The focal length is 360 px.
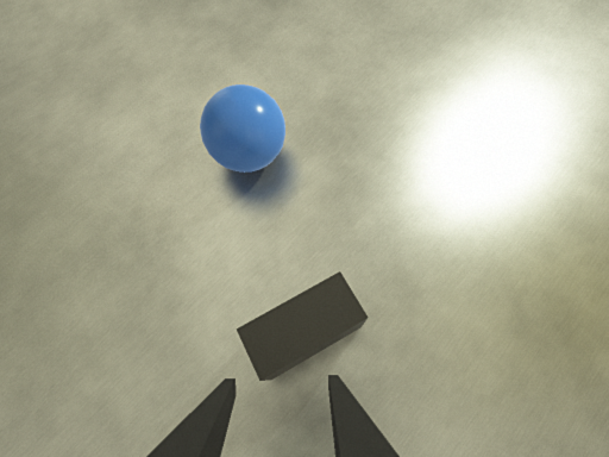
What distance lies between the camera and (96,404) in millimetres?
234

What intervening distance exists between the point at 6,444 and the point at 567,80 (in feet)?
1.628

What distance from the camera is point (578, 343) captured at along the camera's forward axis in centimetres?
23.2

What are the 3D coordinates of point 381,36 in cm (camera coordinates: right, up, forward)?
(7.2, 18.1, 34.1)

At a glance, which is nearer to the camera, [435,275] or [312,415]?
[312,415]

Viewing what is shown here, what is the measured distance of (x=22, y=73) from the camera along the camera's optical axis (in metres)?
0.349

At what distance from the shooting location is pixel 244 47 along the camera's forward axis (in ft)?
1.134

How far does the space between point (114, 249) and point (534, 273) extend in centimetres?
30.4

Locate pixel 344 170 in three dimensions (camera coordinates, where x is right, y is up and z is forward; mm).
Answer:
(32, 46, 289)

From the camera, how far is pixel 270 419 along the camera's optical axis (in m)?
0.225

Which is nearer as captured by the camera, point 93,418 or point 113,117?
point 93,418

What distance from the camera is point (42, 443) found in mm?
227

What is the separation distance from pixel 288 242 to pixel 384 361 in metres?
0.105

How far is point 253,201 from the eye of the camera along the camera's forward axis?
28.3cm

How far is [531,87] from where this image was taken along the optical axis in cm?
31.0

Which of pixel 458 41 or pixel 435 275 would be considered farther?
pixel 458 41

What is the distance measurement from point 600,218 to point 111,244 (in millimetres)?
362
